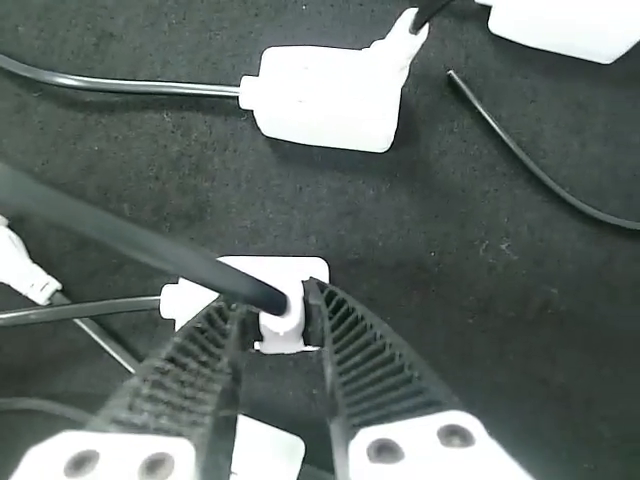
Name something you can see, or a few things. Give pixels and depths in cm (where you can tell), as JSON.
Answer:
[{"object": "white plug", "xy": [280, 318], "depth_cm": 12.1}, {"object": "white outlet socket", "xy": [290, 268]}]

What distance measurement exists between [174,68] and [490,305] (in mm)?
148

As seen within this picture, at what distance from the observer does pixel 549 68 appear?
16.8 centimetres

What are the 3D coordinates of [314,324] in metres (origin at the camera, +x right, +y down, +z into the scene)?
(0.000, 0.024, 0.120)

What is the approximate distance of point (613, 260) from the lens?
0.16 metres

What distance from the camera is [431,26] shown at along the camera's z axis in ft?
0.57

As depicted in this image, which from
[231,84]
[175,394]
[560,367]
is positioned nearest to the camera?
[175,394]

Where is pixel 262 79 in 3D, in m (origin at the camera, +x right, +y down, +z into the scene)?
(-0.018, -0.052, 0.155)

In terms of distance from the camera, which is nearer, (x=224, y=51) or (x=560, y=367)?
(x=560, y=367)

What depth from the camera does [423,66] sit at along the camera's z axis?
172 mm

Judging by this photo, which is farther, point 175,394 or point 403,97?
point 403,97

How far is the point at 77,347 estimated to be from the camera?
16.6 centimetres

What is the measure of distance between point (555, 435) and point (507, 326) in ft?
0.12

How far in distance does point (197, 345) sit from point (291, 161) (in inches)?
3.49

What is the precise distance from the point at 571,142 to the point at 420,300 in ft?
0.26

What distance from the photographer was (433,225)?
6.43 inches

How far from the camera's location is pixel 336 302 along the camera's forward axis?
0.12 m

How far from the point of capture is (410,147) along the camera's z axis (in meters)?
0.17
